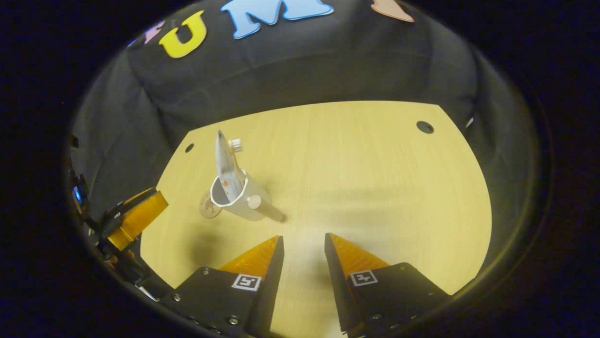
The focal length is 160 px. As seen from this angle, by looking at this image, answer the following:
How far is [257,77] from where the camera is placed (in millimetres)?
472

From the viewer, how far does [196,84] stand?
0.473 meters

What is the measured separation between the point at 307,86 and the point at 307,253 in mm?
584

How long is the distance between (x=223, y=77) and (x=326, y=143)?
510mm

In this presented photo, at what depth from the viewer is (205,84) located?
48.1 cm

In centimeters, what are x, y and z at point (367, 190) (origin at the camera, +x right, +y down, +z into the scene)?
(14.1, 5.1, 30.1)

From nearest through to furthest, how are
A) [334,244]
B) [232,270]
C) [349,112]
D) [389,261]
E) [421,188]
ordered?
[232,270], [334,244], [389,261], [421,188], [349,112]

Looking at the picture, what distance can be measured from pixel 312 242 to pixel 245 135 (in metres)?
0.444

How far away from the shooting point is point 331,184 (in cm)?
32.8

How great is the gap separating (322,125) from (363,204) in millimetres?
295

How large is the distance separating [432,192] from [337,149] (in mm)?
269

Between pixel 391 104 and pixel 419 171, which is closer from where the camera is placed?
pixel 419 171

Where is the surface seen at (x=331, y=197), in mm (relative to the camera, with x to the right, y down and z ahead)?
(65, 66, 311)

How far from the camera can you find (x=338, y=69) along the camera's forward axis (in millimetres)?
429

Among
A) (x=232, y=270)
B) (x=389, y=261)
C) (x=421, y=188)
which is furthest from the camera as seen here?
(x=421, y=188)

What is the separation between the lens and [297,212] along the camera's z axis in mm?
305

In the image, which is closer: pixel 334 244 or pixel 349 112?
pixel 334 244

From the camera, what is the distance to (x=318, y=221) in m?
0.285

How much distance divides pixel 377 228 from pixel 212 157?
54.0 centimetres

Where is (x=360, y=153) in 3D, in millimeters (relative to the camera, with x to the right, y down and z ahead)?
(151, -43, 364)

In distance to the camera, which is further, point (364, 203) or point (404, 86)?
point (404, 86)

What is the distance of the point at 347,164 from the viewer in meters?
0.353

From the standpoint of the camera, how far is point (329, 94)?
52.7cm
